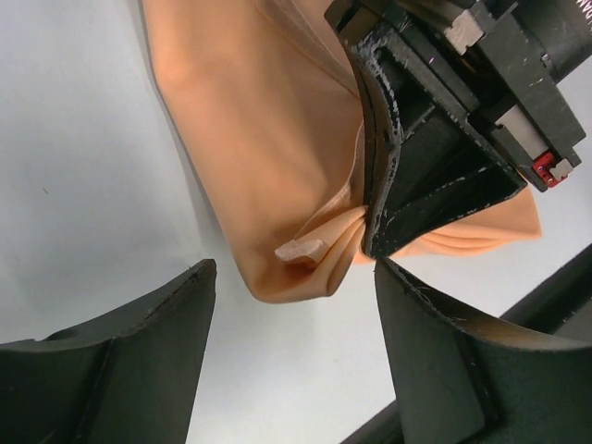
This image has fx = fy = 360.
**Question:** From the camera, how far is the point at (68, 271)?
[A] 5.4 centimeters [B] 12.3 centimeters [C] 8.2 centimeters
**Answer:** B

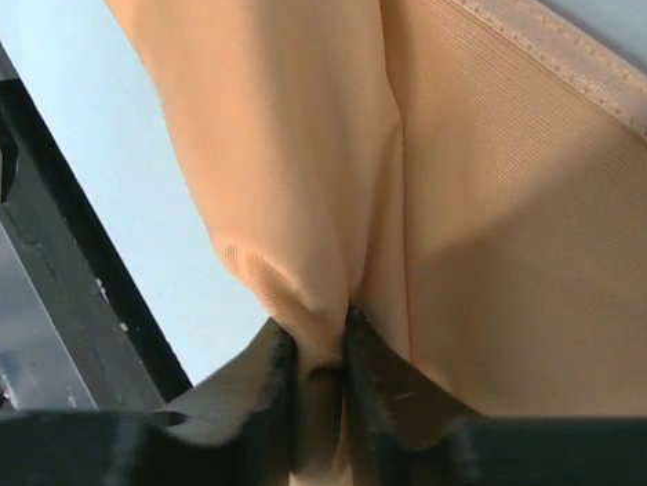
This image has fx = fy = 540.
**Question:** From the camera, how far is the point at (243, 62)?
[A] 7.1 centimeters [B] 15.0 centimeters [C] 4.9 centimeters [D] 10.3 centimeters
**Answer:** D

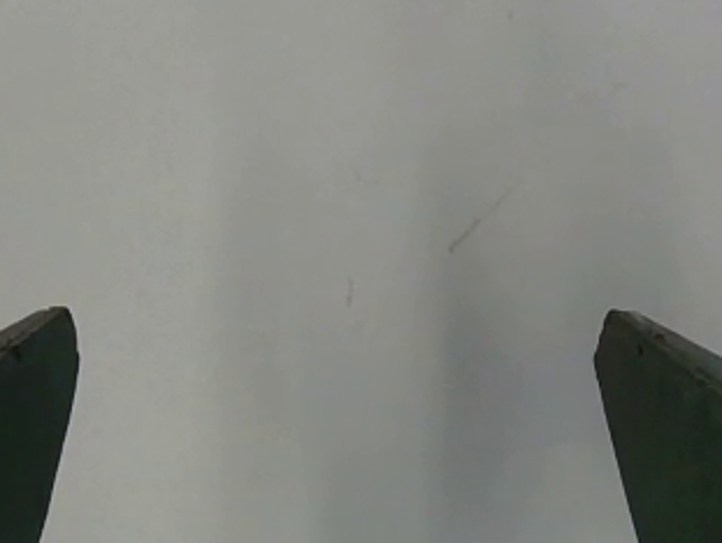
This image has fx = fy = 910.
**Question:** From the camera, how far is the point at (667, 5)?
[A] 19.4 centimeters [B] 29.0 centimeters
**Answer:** B

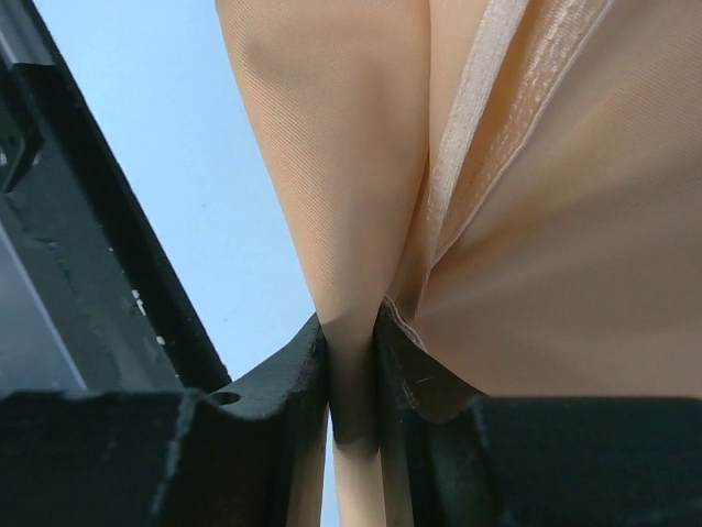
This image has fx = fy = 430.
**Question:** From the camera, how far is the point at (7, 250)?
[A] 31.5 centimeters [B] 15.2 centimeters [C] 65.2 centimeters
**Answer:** A

